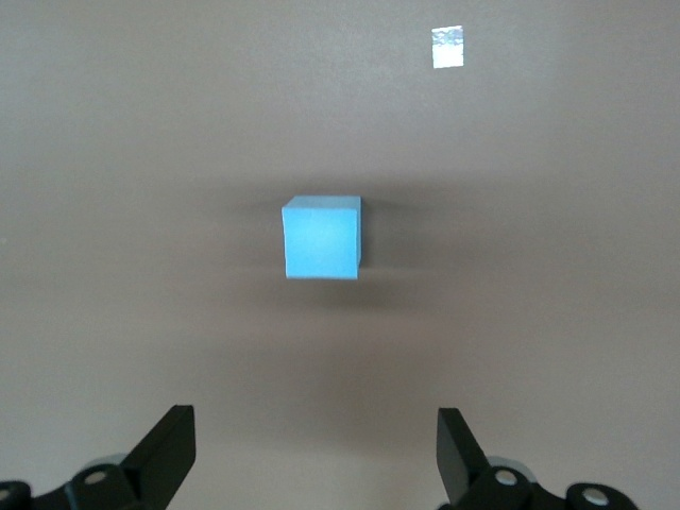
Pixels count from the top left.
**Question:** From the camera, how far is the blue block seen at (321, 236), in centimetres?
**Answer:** around 34.8 centimetres

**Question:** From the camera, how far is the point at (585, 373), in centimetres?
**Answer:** around 42.6 centimetres

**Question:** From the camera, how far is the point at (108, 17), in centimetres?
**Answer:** around 34.9 centimetres

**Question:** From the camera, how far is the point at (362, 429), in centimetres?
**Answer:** around 47.2 centimetres

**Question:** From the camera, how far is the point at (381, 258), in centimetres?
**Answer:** around 40.2 centimetres

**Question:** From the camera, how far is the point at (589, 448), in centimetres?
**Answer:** around 45.5 centimetres

